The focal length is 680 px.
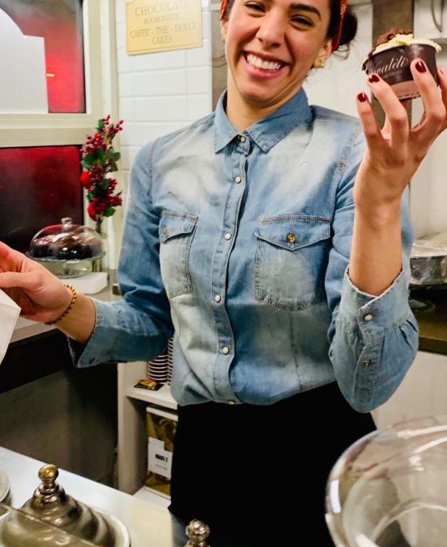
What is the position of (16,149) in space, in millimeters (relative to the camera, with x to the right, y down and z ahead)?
(-891, -531, 2884)

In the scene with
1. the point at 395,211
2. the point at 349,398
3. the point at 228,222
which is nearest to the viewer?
the point at 395,211

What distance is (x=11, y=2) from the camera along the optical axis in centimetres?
276

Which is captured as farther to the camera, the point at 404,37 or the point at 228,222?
the point at 228,222

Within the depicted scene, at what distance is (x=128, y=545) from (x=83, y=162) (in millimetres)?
2306

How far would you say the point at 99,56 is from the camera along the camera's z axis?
10.4 feet

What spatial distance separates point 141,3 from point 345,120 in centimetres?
210

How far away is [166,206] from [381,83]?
0.62 metres

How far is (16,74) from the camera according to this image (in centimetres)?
281

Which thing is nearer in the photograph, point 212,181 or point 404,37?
point 404,37

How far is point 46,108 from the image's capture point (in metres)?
2.98

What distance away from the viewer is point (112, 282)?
305cm

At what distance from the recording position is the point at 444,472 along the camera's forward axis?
0.49 metres

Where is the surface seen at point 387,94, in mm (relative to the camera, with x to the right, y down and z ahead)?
(174, -190, 724)

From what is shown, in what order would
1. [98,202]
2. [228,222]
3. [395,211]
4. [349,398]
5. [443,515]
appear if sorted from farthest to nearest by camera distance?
[98,202]
[228,222]
[349,398]
[395,211]
[443,515]

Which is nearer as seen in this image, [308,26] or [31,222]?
[308,26]

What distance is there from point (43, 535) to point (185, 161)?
0.72 m

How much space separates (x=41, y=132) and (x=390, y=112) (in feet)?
8.04

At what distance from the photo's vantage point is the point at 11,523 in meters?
0.85

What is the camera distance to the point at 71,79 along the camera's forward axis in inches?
122

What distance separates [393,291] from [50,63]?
252 cm

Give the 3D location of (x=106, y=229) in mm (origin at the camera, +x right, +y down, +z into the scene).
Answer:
(-570, -215, 3303)

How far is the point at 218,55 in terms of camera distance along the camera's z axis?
2.81 m
